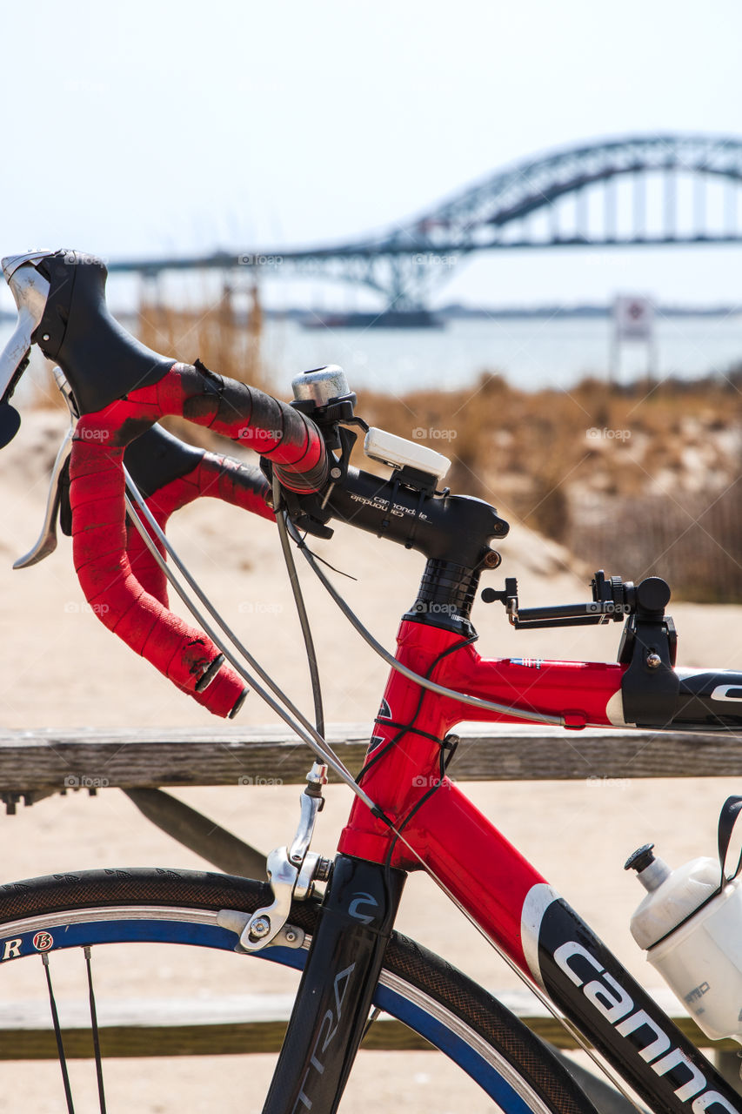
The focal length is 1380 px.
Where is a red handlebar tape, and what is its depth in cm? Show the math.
Pixel: (110, 528)
Edges: (137, 652), (207, 374)
Size in the image = √((207 - 137)² + (652 - 374)²) = 287 px
Actual size ≈ 16.4 cm
Depth = focal length × actual size / size in the image = 1380 × 16.4 / 287 = 78.9 cm
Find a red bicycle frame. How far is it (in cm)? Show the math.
Pixel: (448, 807)
Edges: (437, 877), (488, 660)
Size in the image = √((488 - 437)² + (877 - 660)²) = 223 px
Actual size ≈ 14.3 cm
Depth = focal length × actual size / size in the image = 1380 × 14.3 / 223 = 88.5 cm
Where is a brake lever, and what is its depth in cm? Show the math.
Pixel: (54, 486)
Edges: (36, 564), (60, 370)
Size in the image = √((60 - 36)² + (564 - 370)²) = 195 px
Actual size ≈ 11.6 cm
Depth = focal length × actual size / size in the image = 1380 × 11.6 / 195 = 82.1 cm
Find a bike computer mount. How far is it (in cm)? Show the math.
Pixel: (635, 639)
Edges: (508, 578), (678, 681)
Size in the image = √((678 - 508)² + (681 - 578)²) = 199 px
Actual size ≈ 12.6 cm
Depth = focal length × actual size / size in the image = 1380 × 12.6 / 199 = 87.4 cm
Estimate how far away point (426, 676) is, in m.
0.878
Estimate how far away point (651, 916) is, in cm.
88.6
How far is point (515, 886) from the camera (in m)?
0.876
